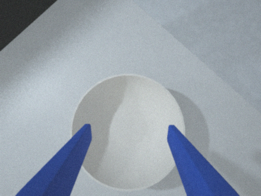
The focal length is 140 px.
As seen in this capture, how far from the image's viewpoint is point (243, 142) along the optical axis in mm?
265

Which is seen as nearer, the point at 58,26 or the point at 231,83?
the point at 58,26

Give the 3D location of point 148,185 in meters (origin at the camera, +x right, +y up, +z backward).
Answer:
(0.027, -0.130, -0.204)

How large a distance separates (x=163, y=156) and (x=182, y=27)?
1320 mm

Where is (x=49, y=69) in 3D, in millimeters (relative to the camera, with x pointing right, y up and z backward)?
(-166, 59, -278)

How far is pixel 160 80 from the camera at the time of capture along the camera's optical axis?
277 millimetres

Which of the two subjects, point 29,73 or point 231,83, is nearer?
point 29,73

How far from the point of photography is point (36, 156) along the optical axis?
0.259 m

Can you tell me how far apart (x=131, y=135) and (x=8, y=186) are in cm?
24.7

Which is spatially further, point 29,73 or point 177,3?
point 177,3

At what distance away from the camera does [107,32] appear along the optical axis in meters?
0.287

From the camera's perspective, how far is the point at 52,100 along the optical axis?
27.1cm

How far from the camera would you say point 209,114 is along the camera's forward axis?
0.270m

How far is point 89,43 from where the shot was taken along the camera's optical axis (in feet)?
0.932

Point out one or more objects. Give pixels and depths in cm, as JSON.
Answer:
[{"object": "bowl", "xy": [128, 131], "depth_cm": 26.2}]

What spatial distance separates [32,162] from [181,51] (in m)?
0.367

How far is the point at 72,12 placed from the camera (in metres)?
0.291

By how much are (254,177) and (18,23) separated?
2.554 ft
